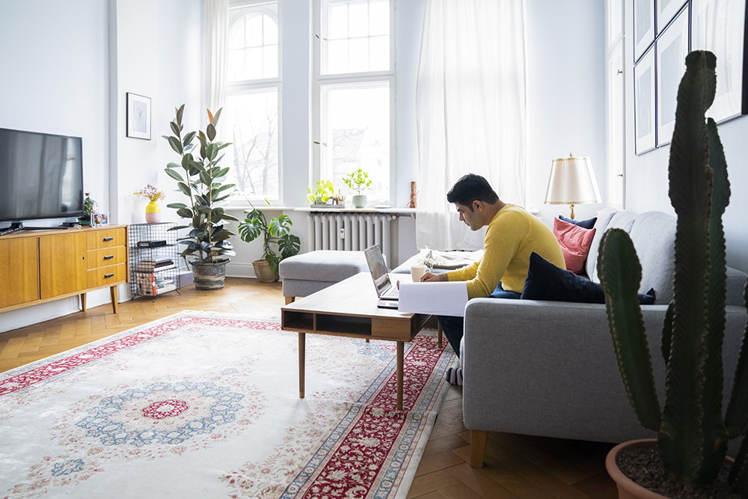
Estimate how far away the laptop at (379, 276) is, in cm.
246.9
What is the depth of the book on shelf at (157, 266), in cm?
466.0
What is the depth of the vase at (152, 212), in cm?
489.1
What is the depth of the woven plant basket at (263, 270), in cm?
564.8
